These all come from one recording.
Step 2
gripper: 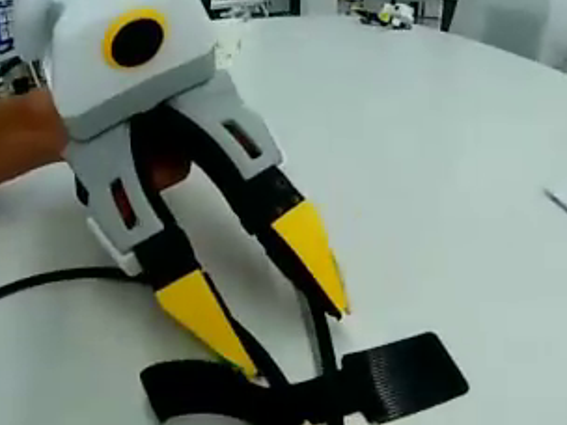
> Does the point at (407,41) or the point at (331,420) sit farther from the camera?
Looks like the point at (407,41).
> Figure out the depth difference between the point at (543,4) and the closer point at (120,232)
The gap is 1.709 m.
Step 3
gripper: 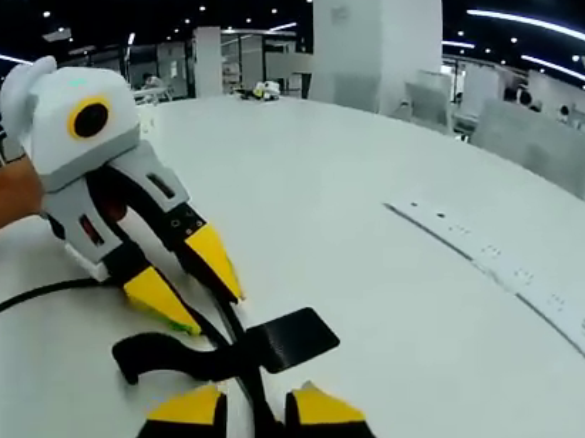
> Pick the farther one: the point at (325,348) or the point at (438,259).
The point at (438,259) sits farther back.
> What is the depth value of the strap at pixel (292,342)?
0.158 m.
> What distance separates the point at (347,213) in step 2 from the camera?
Close to 0.246 m.
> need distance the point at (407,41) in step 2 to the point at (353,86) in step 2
~0.555 m
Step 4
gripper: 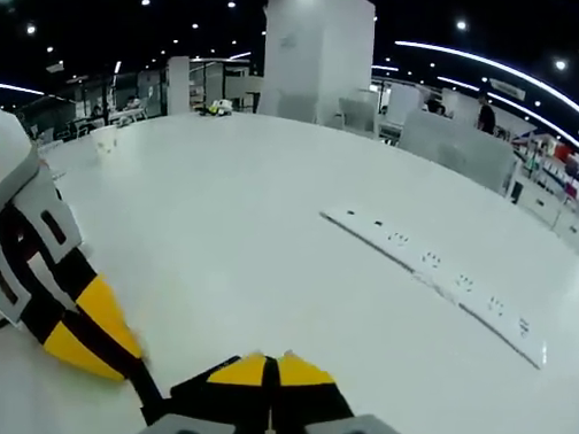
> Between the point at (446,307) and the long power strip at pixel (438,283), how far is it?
About 0.029 m.
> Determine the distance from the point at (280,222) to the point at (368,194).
About 0.161 m apart.
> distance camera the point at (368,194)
The depth is 0.345 m.
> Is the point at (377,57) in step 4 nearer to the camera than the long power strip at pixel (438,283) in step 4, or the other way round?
The long power strip at pixel (438,283) in step 4 is nearer.
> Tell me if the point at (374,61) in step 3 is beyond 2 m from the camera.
Yes
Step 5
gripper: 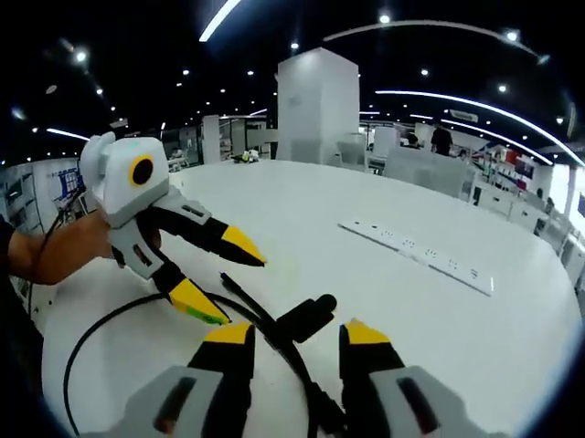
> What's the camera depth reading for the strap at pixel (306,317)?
0.166 m.
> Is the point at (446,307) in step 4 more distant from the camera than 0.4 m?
No
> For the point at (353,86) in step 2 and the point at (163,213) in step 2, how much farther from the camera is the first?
It's 0.345 m deeper.
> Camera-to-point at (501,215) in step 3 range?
I'd say 0.339 m.
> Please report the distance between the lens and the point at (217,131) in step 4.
0.738 m or so.
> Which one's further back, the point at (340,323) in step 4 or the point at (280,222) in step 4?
I think the point at (280,222) in step 4.
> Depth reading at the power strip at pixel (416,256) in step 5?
0.248 m.
